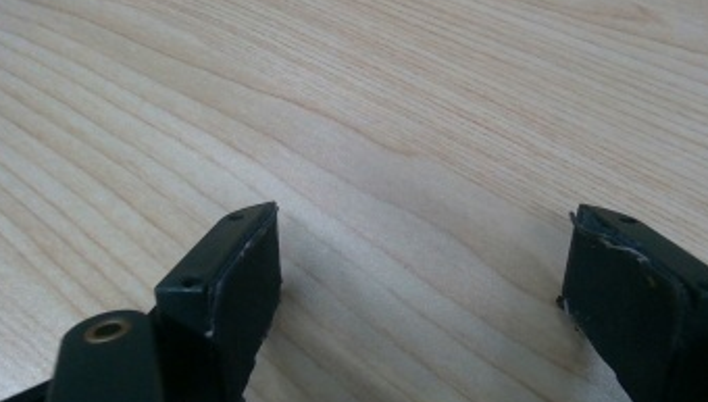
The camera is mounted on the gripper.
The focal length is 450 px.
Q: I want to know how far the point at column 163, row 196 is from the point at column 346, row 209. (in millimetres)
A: 49 mm
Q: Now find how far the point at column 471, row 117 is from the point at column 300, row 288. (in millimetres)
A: 69 mm
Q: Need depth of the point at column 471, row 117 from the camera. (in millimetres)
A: 131 mm
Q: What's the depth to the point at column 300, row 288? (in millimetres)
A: 107 mm
